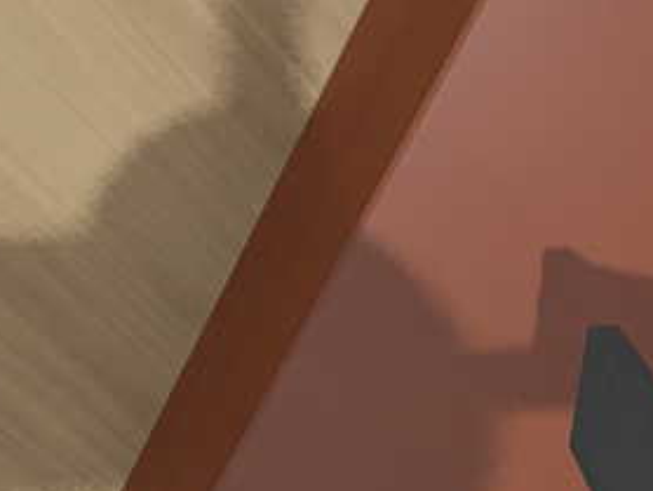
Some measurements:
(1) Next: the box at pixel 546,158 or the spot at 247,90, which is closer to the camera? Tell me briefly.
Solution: The box at pixel 546,158 sits closer.
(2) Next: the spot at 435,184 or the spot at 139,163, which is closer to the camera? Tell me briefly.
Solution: The spot at 435,184 sits closer.
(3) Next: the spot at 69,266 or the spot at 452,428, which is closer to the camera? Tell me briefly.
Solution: The spot at 452,428 sits closer.
